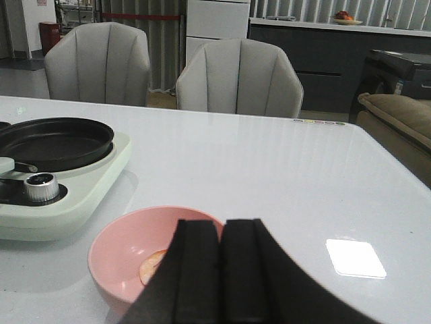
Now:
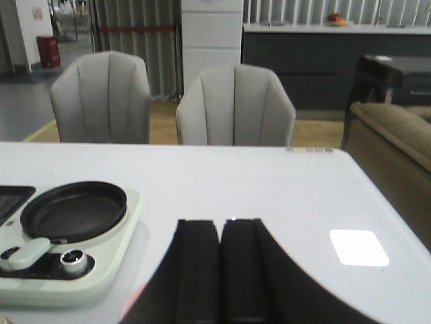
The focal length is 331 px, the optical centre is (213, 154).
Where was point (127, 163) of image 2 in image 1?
[119, 119]
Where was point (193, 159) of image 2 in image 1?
[192, 121]
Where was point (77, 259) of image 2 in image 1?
[44, 182]
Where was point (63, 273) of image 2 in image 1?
[27, 198]
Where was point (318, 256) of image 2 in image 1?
[333, 214]
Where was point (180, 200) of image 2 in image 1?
[176, 154]
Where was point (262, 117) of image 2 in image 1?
[267, 96]
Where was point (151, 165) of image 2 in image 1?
[146, 123]
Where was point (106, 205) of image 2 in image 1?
[89, 144]
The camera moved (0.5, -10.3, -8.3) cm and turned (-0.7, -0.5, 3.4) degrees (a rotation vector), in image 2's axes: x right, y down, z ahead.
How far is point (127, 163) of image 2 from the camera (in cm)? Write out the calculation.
Same point in image 1: (119, 119)
Lens distortion: small
With the camera's turn undone = (119, 119) rotated by (0.7, 0.5, -3.4) degrees = (120, 121)
Shift in y = 121 - 163 = -42 px
Pixels from centre = 121 - 154 = -33 px
Depth = (focal length * move down - pixels from centre * move ahead) / shift = (331 * (-10.3) - (-33) * (-8.3)) / (-42) = (-3409.3 - 273.9) / (-42) = -3683.2 / (-42) = 87.7 cm
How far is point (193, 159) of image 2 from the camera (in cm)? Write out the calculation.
Same point in image 1: (192, 121)
Lens distortion: small
With the camera's turn undone = (192, 121) rotated by (0.7, 0.5, -3.4) degrees = (193, 118)
Shift in y = 118 - 159 = -41 px
Pixels from centre = 118 - 154 = -36 px
Depth = (focal length * move down - pixels from centre * move ahead) / shift = (331 * (-10.3) - (-36) * (-8.3)) / (-41) = (-3409.3 - 298.8) / (-41) = -3708.1 / (-41) = 90.4 cm
